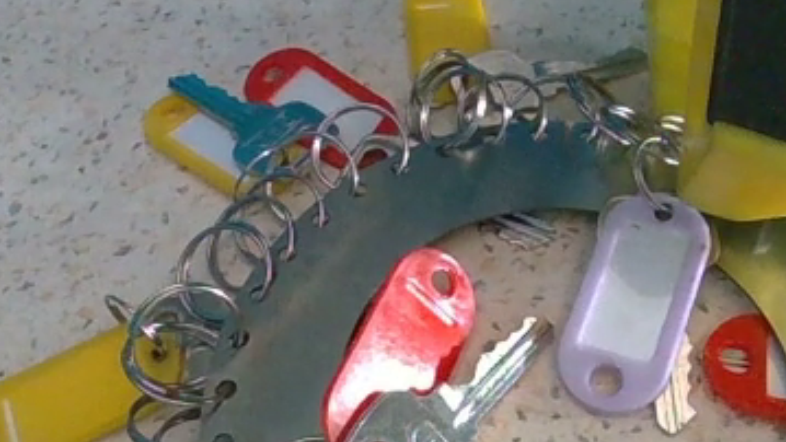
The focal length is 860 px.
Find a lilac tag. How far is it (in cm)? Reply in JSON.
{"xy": [636, 300], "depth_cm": 17.1}
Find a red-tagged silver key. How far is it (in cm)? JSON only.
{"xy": [438, 440], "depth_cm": 15.8}
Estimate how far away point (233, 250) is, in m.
0.198
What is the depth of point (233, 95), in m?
0.230
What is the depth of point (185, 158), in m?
0.216
